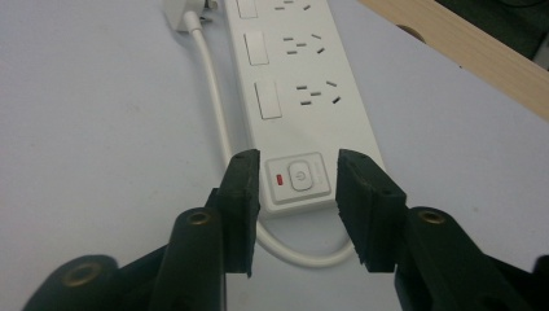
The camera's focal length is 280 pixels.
Ignore everything else; how wide is the power button at 299,171? (in cm)

1.3 cm

What's the depth of the power button at 299,171 in this frame? (in cm)

17.9 cm

Give an estimate of the overall length of the power button at 299,171. (in cm)

1.9 cm

What depth does the camera see the power strip at 303,106 at? (in cm)

19.7 cm

